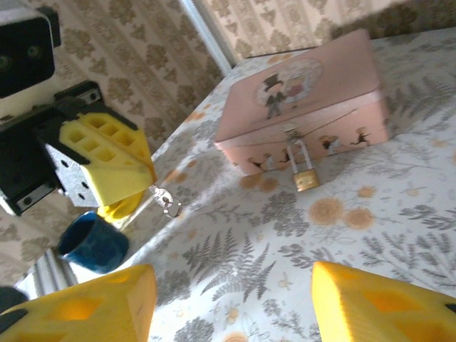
If every pixel's y were replaced by height minus y, which side would the padlock at (306, 176) land on, right or left?

Right.

Should an alarm that triggers when the padlock at (306, 176) is left of the gripper in the camera view stay silent?

Yes.

For the box at (299, 100) to come late in a sideways sweep across the picture, which side should the sweep start on, right or left?

Left.

